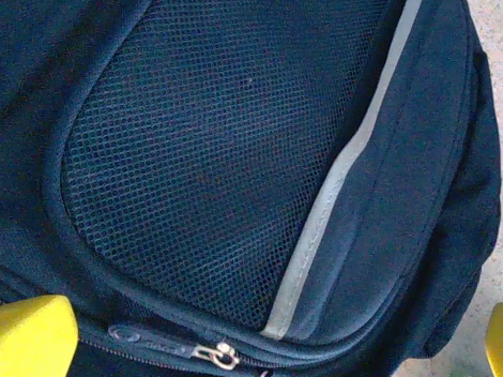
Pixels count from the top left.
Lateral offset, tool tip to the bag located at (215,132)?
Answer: Left: 0.9 in.
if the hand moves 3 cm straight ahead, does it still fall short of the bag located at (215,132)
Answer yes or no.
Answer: Yes.
